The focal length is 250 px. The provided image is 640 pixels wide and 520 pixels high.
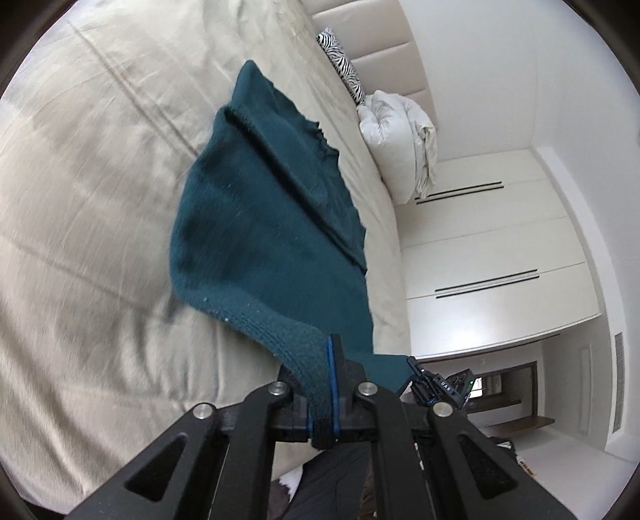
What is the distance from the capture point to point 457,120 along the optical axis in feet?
5.897

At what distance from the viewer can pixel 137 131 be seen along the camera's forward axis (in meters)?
0.127

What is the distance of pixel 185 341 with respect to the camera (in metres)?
0.162

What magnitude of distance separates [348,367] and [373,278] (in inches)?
23.75

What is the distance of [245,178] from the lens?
23.6 cm

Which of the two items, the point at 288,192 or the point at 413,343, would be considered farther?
the point at 413,343

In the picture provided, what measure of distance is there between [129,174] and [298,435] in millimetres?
187

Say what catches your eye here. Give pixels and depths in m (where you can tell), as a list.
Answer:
- beige bed [92,208]
- dark teal knitted garment [272,224]: 0.277 m
- zebra-print pillow [344,68]: 1.115 m

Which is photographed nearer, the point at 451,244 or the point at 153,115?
the point at 153,115

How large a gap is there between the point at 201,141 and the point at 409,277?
209.9cm

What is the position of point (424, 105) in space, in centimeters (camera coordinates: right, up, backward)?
(89.5, 150.3, -158.5)

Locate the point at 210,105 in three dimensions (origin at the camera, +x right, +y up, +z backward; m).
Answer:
(-0.117, 0.188, -0.199)

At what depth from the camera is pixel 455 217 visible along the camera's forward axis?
2087 millimetres

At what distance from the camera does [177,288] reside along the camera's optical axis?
0.514 ft

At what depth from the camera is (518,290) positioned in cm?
160.0

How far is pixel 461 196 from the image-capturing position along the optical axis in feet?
6.976

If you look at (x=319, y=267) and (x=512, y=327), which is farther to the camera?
(x=512, y=327)

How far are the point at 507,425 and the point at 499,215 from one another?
291.2 cm
